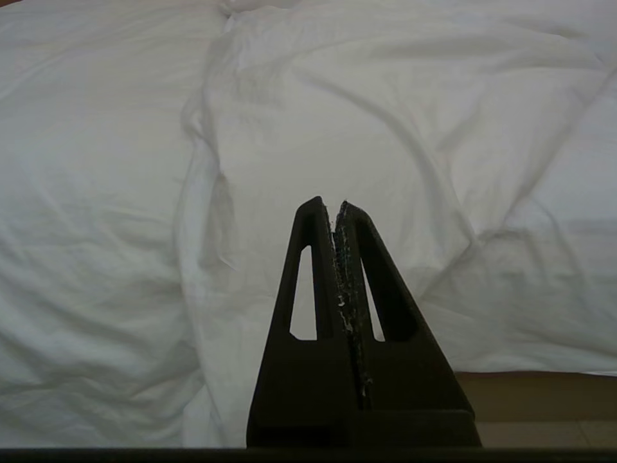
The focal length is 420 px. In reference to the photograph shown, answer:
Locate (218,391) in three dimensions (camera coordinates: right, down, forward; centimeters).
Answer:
(-7.3, 12.9, 33.1)

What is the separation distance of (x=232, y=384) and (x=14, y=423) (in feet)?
1.001

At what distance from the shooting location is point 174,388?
0.445 metres

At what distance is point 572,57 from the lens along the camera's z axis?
1.706 feet

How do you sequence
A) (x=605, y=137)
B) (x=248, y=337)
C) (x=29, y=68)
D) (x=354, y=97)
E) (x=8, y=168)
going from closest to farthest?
(x=248, y=337) < (x=354, y=97) < (x=8, y=168) < (x=605, y=137) < (x=29, y=68)

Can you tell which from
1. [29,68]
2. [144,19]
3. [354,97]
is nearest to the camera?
[354,97]

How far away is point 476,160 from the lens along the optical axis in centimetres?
40.2

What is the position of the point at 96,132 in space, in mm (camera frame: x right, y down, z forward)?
(-245, -114, 475)

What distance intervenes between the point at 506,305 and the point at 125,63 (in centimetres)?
65.3

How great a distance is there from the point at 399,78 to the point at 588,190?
9.17 inches

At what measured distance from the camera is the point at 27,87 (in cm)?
58.2

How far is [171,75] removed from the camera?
2.005 ft

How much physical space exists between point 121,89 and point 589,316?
665 millimetres

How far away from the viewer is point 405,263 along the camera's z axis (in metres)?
0.378

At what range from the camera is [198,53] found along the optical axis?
2.269ft

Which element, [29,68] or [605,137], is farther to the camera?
[29,68]

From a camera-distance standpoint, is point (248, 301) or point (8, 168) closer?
point (248, 301)

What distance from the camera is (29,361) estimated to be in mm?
434

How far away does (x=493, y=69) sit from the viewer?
468mm

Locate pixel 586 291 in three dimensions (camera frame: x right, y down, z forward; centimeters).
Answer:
(31.2, 6.8, 46.8)

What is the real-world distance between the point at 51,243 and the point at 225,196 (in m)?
0.206

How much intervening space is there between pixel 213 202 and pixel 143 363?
19.8 cm
